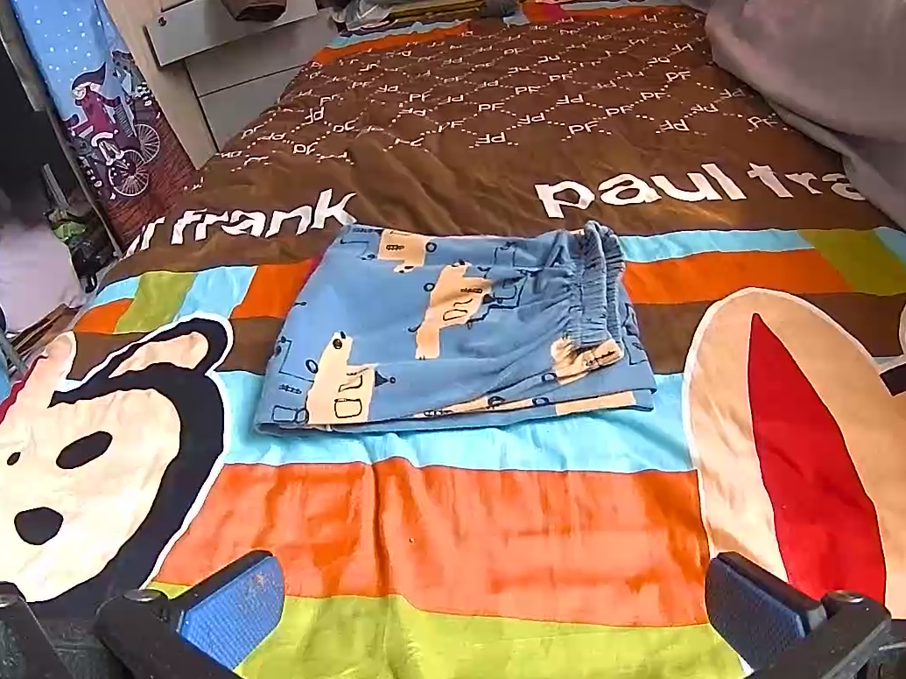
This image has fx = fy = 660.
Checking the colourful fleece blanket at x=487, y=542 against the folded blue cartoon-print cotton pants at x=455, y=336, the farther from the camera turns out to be the folded blue cartoon-print cotton pants.
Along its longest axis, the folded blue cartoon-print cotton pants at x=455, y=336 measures 22.4 centimetres.
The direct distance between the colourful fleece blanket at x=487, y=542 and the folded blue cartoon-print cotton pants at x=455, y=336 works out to 13.9 centimetres.
